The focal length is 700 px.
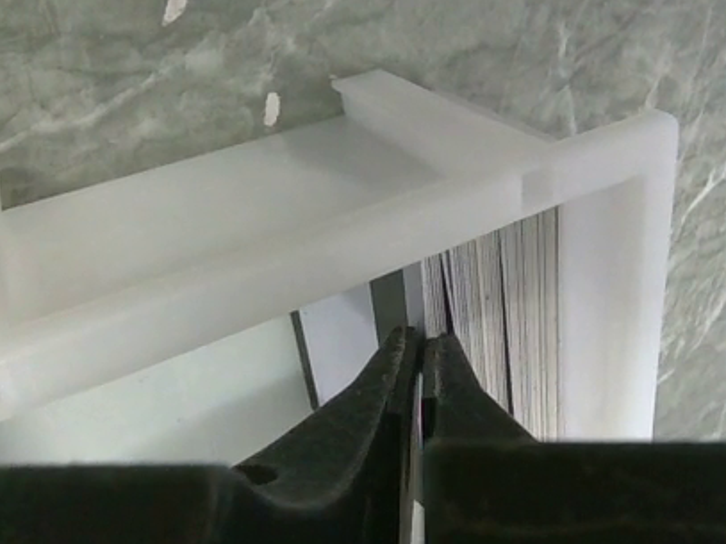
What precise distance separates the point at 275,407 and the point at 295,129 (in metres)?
0.085

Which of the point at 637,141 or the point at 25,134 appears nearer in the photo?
the point at 637,141

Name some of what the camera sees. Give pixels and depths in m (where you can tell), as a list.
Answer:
- white tray (314,218)
- credit cards (514,309): 0.163 m

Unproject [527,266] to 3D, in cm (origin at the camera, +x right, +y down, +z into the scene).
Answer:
(3.8, -0.1, 15.9)

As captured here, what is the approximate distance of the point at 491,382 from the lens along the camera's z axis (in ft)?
0.558

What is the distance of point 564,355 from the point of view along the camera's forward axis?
0.586 ft

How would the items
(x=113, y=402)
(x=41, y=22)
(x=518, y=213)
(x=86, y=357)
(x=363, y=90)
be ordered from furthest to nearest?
1. (x=113, y=402)
2. (x=363, y=90)
3. (x=41, y=22)
4. (x=518, y=213)
5. (x=86, y=357)

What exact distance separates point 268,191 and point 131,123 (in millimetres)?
40

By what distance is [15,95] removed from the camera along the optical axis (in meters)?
0.153

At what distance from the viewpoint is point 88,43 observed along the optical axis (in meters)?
0.154

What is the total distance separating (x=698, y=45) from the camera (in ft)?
0.749

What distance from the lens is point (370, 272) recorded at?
0.364 feet

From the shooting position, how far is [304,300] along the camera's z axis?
10.8 cm

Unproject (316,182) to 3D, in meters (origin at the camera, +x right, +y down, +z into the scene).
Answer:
(-0.009, -0.019, 0.150)

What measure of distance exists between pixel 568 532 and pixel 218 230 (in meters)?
0.112

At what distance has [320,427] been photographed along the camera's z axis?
9.5 centimetres

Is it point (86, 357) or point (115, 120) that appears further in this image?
point (115, 120)

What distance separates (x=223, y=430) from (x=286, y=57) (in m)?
0.108
